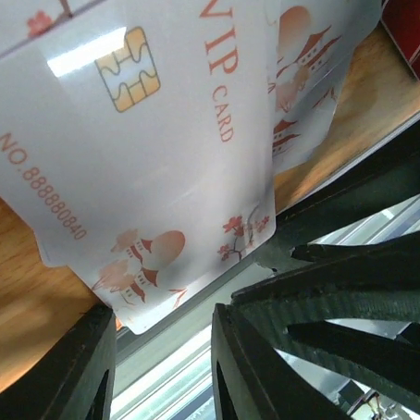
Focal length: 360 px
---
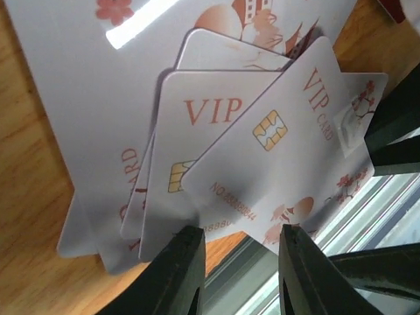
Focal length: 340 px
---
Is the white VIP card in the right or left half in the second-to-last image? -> Left
